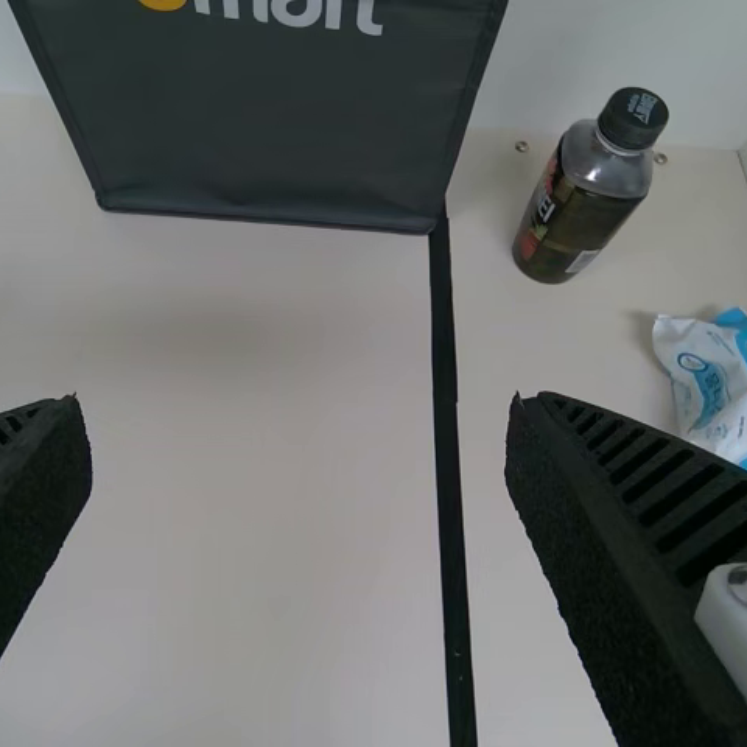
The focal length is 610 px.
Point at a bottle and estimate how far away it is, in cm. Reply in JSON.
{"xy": [584, 203], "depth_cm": 43.0}
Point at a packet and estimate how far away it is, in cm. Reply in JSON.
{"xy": [743, 399], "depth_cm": 42.0}
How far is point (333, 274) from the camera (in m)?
0.51
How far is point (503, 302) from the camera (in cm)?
51.6
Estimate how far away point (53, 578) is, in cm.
39.9
